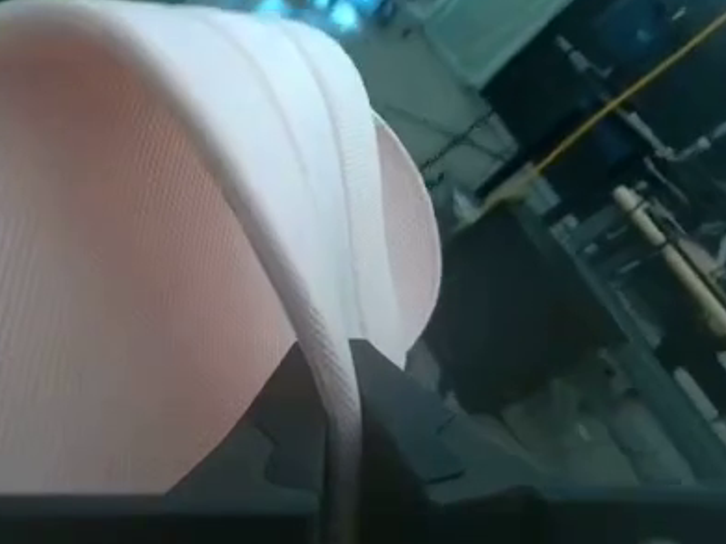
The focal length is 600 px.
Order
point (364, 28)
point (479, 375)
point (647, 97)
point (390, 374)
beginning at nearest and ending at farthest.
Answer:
1. point (390, 374)
2. point (479, 375)
3. point (647, 97)
4. point (364, 28)

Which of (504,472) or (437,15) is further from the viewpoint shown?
(437,15)

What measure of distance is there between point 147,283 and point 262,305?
0.090 feet

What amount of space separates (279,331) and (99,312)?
4.2 centimetres

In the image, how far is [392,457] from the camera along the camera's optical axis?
2.78 inches

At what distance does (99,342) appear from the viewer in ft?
0.427

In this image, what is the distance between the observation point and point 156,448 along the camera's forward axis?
13.3 cm

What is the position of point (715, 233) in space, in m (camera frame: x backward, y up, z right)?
(-2.742, 0.167, 1.455)

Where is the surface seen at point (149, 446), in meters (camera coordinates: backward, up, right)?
(-0.132, -0.040, -0.049)

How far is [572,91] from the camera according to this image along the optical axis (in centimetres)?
359.5

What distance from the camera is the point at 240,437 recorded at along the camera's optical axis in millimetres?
68

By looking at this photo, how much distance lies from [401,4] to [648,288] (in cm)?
252.6

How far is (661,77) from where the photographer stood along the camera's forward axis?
3.332 m

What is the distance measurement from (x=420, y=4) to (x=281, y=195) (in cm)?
428.2

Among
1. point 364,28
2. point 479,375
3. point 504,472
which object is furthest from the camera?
point 364,28

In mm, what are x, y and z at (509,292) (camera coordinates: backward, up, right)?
(-2172, -69, 492)

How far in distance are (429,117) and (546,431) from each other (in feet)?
6.357

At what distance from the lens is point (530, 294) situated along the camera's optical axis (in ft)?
7.030

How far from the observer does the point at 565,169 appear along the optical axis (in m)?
3.030

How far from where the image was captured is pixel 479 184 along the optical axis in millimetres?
3345

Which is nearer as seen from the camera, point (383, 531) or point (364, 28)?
point (383, 531)

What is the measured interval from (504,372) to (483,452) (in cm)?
220.1

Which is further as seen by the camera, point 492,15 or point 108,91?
point 492,15
